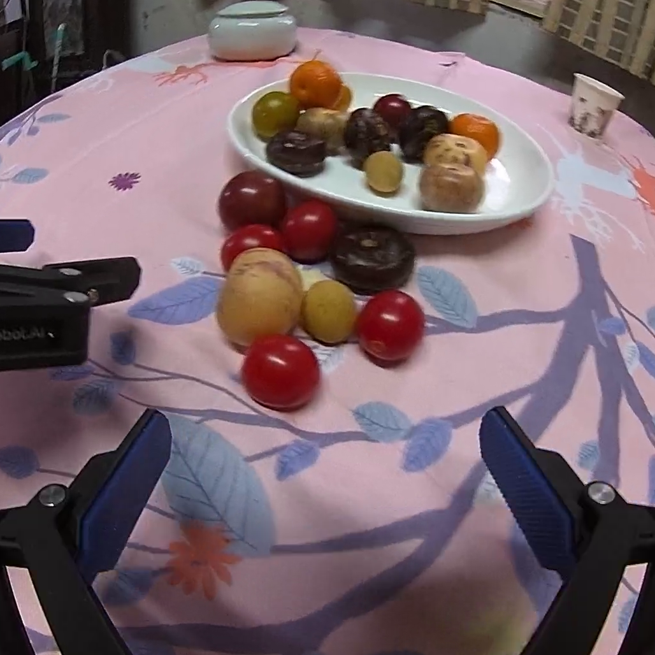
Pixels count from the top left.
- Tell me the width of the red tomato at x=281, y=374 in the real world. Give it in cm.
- Best guess: 3.0 centimeters.
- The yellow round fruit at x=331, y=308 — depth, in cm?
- Looks like 17.0 centimeters.
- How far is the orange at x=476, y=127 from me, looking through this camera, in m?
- Close to 0.269 meters.
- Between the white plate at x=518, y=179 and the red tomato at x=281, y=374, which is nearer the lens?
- The red tomato is in front.
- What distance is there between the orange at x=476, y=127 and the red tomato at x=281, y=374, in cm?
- Somewhere around 24.6 centimeters.
